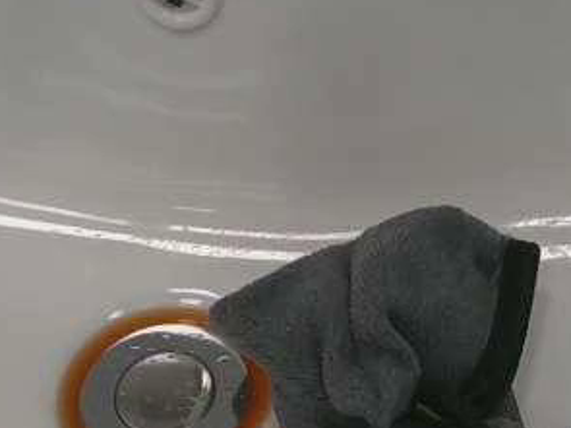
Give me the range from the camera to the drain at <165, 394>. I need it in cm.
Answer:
27.0 cm.
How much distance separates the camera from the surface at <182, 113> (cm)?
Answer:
27.9 cm.
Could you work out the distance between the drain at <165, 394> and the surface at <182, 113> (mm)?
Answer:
101 mm.
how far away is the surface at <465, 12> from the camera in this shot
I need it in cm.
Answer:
24.3 cm.
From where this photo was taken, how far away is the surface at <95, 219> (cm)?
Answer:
30.3 cm.
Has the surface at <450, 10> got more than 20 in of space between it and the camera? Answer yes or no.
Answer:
No.
